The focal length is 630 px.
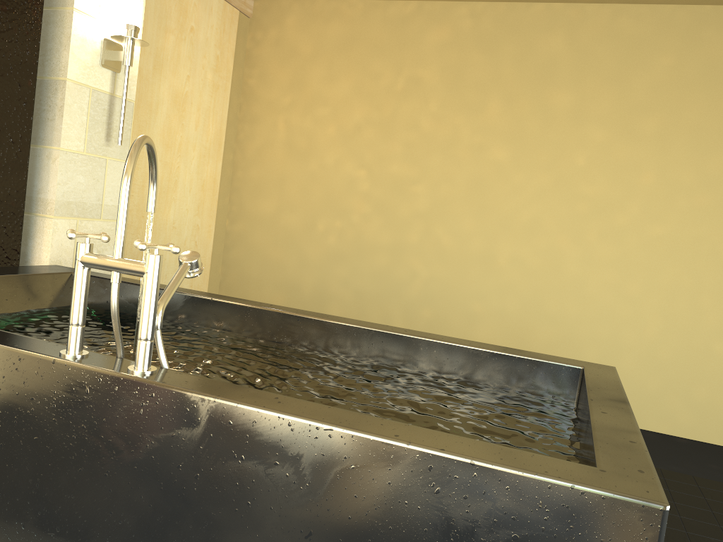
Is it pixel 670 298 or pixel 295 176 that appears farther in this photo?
pixel 295 176

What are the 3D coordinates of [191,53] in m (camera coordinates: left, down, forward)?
(1.13, -1.38, 4.15)

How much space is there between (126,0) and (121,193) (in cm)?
216

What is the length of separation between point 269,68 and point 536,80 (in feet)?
6.48

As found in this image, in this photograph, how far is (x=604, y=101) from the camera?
158 inches

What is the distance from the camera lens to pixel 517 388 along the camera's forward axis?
189cm

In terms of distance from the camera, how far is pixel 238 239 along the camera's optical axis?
486 centimetres

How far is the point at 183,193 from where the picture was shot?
14.1ft

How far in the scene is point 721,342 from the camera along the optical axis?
12.6ft

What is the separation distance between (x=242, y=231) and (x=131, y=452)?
377cm

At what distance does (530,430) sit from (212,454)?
80 cm

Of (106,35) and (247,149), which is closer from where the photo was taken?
(106,35)

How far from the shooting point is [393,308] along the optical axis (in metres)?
4.49

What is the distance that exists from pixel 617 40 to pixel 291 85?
2.27 metres

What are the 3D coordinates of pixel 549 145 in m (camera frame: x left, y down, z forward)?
(-1.24, -0.77, 4.12)

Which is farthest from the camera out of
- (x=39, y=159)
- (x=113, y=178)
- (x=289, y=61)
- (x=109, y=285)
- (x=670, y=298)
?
(x=289, y=61)

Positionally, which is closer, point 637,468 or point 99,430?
point 637,468

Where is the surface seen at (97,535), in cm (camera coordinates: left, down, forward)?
(50, 52, 119)

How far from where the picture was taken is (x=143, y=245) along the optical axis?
114cm

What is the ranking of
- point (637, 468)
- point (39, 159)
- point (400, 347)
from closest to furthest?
point (637, 468) < point (400, 347) < point (39, 159)

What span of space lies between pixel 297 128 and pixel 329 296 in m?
1.28

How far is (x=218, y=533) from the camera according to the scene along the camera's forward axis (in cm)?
110

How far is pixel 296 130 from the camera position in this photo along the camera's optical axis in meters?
4.69
